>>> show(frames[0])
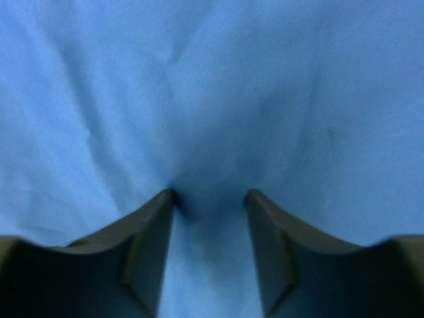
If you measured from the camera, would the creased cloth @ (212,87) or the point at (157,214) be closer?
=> point at (157,214)
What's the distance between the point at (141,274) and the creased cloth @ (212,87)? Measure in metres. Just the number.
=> 0.092
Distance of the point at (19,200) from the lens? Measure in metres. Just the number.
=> 0.150
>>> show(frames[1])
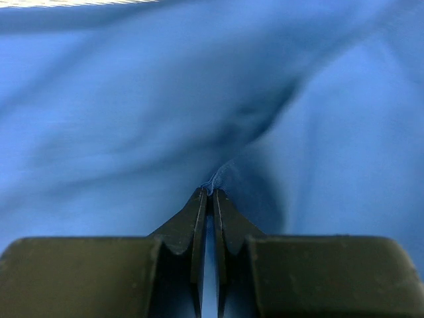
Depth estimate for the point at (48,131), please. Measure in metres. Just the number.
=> 0.137
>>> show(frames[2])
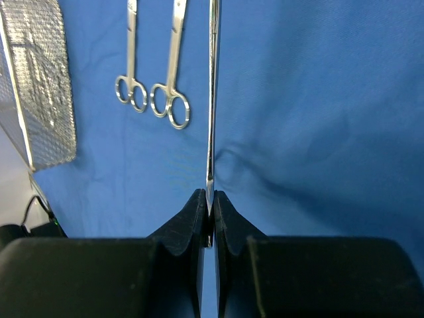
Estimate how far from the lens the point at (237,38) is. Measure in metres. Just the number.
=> 0.152
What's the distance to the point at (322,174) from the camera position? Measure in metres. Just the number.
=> 0.135
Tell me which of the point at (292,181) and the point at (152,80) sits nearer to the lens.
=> point at (292,181)
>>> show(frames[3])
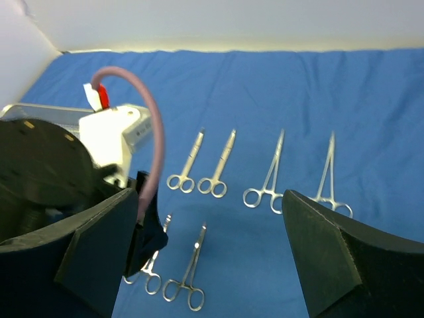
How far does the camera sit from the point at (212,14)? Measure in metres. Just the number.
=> 0.571
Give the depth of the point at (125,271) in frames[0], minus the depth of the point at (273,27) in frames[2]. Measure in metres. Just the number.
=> -0.064
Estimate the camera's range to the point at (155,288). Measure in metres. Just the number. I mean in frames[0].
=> 0.106
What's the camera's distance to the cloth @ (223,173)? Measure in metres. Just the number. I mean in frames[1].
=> 0.153
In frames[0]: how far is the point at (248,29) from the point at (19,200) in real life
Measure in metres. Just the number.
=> 0.158
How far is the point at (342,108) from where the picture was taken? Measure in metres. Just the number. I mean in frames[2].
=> 0.120
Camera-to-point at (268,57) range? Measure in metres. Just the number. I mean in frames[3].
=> 0.574
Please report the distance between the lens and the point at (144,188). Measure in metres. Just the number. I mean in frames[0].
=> 0.147
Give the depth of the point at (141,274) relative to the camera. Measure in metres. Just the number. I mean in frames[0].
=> 0.085
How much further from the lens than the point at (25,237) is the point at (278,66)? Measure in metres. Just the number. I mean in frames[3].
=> 0.473
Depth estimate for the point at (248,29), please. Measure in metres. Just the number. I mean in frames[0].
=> 0.127
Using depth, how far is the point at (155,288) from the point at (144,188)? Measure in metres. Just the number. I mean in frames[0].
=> 0.057
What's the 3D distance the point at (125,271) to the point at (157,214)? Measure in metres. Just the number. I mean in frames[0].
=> 0.037
